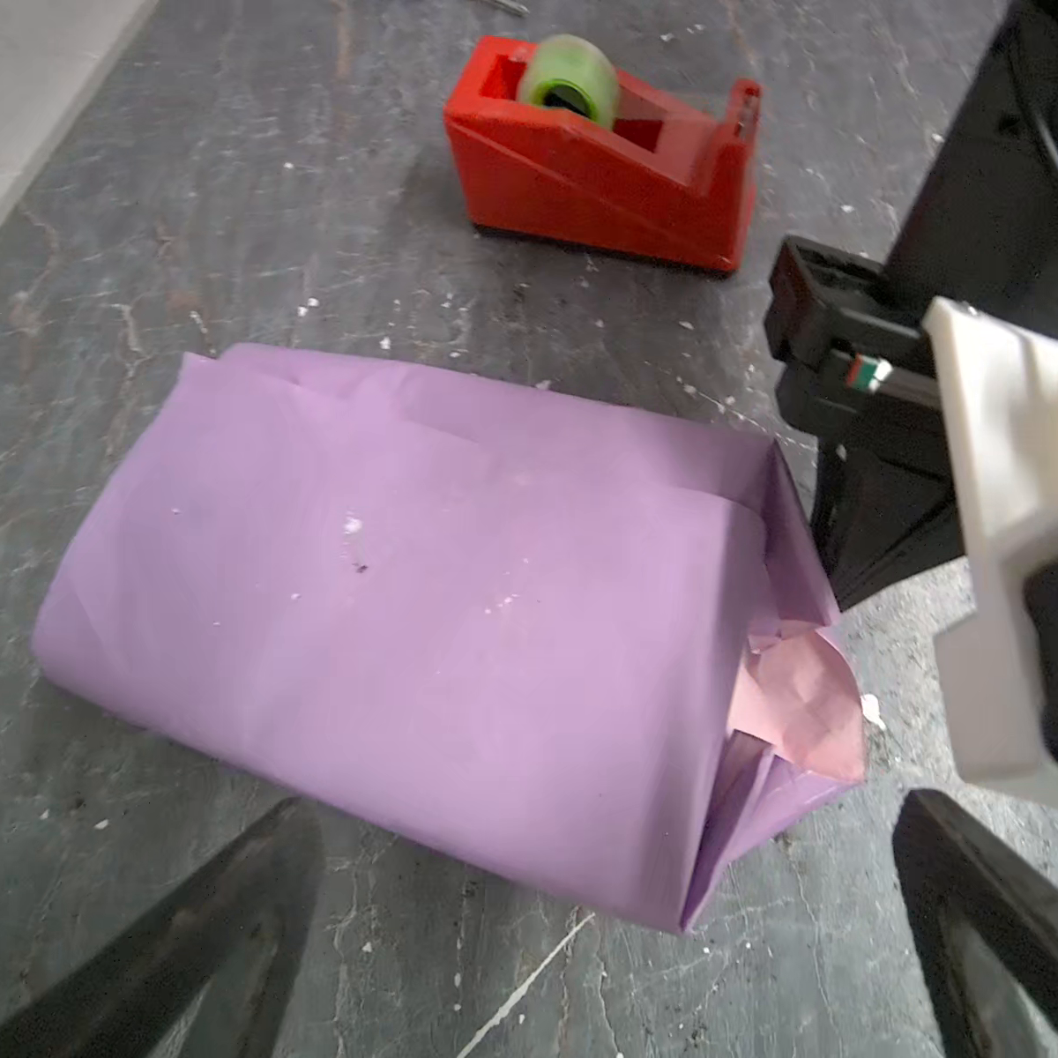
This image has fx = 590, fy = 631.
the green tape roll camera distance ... 272 millimetres
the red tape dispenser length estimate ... 147 millimetres
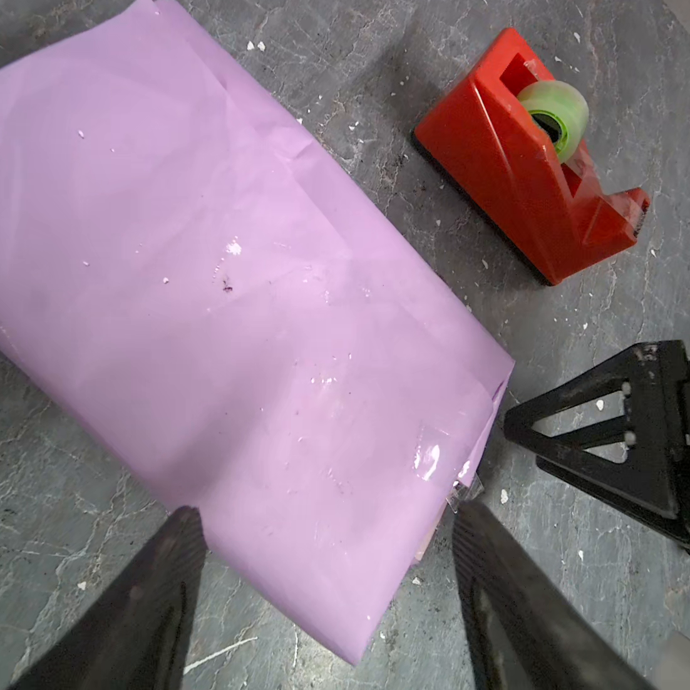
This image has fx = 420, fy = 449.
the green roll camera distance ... 246 millimetres
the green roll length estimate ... 41 millimetres
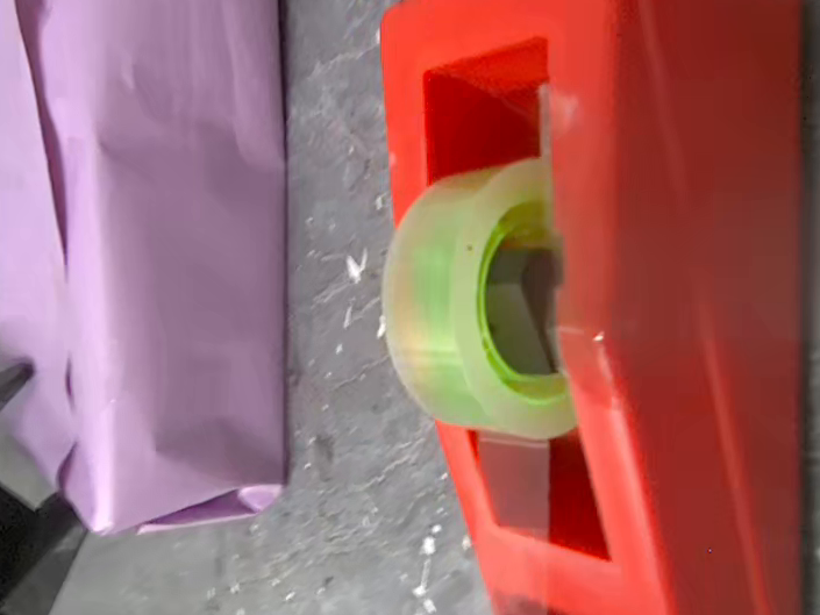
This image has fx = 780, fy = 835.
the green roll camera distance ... 127 millimetres
